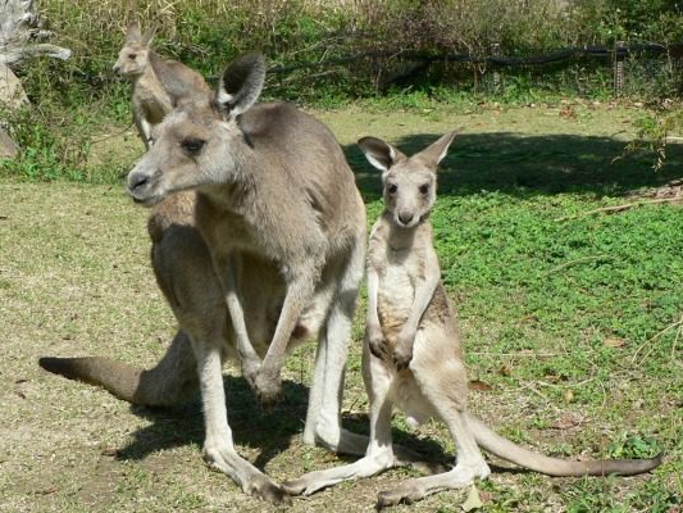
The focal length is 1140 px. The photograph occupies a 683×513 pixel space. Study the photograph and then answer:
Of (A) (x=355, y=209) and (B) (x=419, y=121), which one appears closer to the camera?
(A) (x=355, y=209)

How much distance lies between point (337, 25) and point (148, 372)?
11.4 meters

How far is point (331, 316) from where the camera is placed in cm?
457

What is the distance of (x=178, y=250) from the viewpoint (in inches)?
175

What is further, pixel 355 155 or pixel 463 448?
pixel 355 155

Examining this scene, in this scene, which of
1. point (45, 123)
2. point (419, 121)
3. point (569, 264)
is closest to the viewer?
point (569, 264)

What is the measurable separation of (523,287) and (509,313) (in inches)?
15.0

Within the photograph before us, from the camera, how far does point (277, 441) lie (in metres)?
4.75

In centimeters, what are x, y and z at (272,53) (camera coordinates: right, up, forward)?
(-93, 273, 1531)

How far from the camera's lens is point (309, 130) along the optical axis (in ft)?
15.1

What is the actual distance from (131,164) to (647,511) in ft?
26.7

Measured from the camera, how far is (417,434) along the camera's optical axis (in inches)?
185

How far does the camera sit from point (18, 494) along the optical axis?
14.0ft

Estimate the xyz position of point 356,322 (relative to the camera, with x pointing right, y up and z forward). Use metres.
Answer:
(0.08, -0.36, 6.25)

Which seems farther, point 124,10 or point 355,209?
point 124,10

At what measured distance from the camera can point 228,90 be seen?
424cm

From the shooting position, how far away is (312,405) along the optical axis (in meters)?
4.54

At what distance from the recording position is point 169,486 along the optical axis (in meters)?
4.30

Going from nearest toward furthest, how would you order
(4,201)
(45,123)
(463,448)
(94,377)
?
(463,448), (94,377), (4,201), (45,123)

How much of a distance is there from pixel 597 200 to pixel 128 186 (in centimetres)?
500

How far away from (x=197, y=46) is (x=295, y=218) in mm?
11046

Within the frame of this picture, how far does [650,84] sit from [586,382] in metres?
9.54

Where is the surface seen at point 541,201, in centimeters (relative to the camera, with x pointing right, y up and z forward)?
(146, 40, 829)
